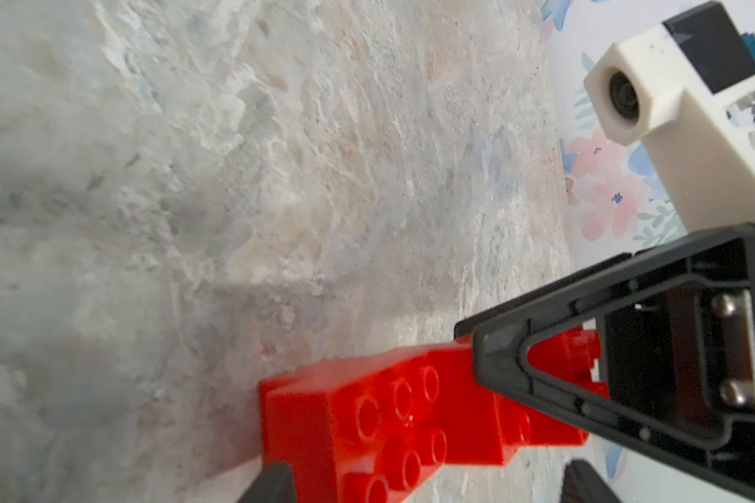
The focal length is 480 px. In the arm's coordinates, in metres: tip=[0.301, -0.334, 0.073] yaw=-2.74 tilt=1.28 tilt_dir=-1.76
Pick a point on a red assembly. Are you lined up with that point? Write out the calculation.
Red assembly: at (366, 422)
Where the gripper would land if lowered straight down: (340, 475)
Error right in the image ≈ 0.007 m
Error up in the image ≈ 0.010 m
Image right, in the arm's axes = (cos(yaw), sin(yaw)) = (cos(-2.74), sin(-2.74)) = (-0.920, -0.391)
Image up, in the arm's axes = (-sin(yaw), cos(yaw)) = (0.391, -0.920)
Move = error right × image right + error up × image up = 0.007 × (-0.920, -0.391) + 0.010 × (0.391, -0.920) = (-0.003, -0.012) m
Goal = tip + move = (0.301, -0.334) + (-0.003, -0.012) = (0.298, -0.346) m
Length of the move = √((-0.003)² + (-0.012)²) = 0.012 m
Lined up (within 0.02 m)? 0.012 < 0.02, so yes
